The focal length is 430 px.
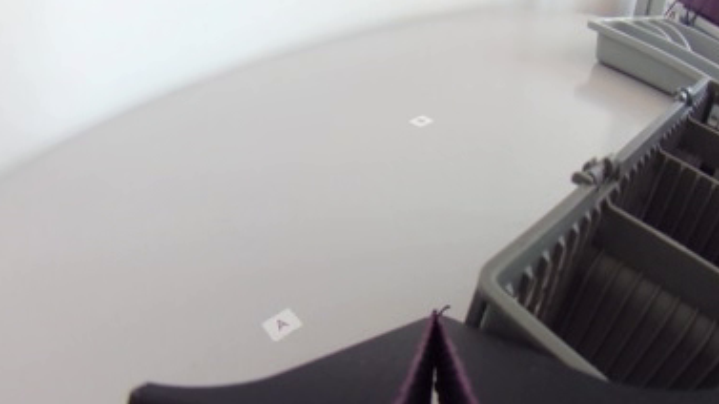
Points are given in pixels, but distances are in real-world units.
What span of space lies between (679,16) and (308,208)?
4.851ft

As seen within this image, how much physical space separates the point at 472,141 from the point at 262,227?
186 mm

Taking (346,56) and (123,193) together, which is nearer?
(123,193)

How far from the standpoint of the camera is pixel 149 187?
0.328 meters

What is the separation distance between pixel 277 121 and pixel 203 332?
0.233m

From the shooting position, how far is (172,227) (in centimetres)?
28.7

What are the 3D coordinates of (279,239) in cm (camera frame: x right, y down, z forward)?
(-5.1, 2.3, 27.1)

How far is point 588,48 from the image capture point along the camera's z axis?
56.8 cm

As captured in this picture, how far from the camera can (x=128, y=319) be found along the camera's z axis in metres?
0.224

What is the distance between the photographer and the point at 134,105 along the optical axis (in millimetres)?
468

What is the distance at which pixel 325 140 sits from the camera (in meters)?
0.365

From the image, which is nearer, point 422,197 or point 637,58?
point 422,197

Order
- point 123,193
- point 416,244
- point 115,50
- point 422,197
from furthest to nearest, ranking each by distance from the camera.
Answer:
point 115,50, point 123,193, point 422,197, point 416,244

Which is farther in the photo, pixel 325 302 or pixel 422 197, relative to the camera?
pixel 422 197

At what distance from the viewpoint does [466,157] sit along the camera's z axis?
1.089 ft

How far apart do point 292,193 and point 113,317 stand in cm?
15.1

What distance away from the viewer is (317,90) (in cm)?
44.9

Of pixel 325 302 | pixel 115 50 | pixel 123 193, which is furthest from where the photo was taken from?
pixel 115 50

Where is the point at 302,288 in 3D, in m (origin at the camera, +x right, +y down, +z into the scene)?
(-0.033, 0.048, 0.238)

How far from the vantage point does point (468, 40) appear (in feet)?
1.892

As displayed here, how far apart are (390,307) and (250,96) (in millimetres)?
313

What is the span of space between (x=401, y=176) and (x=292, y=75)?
0.241 meters

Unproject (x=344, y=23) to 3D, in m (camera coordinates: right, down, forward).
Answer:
(-0.030, -0.263, 0.605)
